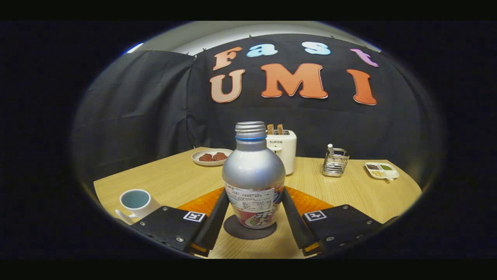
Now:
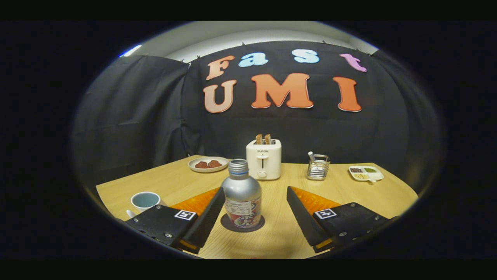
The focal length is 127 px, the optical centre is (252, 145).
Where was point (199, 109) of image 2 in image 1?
[206, 99]
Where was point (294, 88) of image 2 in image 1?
[307, 77]
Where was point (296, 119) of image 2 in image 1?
[309, 110]
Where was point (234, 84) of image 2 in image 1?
[242, 73]
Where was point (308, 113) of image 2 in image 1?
[322, 104]
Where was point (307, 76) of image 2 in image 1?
[320, 66]
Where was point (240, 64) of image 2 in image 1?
[248, 55]
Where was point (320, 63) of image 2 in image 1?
[332, 56]
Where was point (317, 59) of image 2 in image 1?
[328, 51]
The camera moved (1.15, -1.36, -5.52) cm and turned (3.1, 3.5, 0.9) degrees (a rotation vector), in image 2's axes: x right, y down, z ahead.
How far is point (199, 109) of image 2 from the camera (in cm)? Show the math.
Same point in image 1: (206, 99)
Lens distortion: too large to triangulate
Depth by eye ~ 96.3 cm
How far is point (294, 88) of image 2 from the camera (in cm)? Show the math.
Same point in image 1: (307, 77)
Lens distortion: too large to triangulate
Depth by eye ~ 66.7 cm
